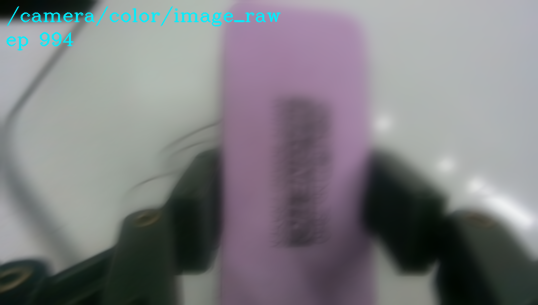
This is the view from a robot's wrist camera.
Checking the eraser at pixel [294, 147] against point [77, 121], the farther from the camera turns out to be point [77, 121].
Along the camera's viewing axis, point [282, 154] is 3.2 inches out.
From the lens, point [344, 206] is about 3.3 inches away.
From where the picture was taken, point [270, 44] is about 3.3 inches away.
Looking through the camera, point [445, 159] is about 7.3 inches away.
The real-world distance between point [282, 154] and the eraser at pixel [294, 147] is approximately 0.2 inches.
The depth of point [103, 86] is 6.3 inches.
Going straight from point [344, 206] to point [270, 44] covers 2.1 inches.
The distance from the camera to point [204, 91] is 5.6 inches.
